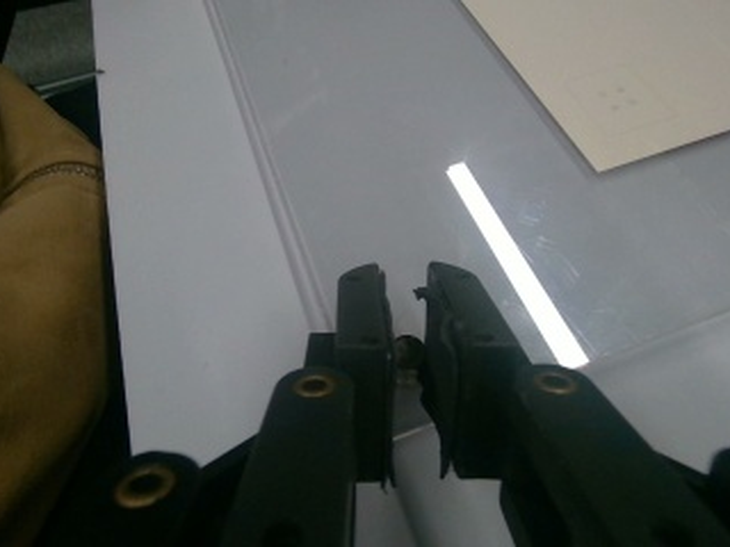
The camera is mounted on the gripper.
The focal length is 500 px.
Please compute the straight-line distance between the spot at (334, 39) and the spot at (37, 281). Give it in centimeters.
13.7 cm.
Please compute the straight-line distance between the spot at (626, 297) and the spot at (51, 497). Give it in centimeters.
18.5 cm.
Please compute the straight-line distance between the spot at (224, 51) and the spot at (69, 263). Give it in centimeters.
9.7 cm.
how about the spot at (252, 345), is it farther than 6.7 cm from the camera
Yes.
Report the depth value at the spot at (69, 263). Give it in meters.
0.180 m.
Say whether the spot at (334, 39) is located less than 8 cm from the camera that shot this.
No.
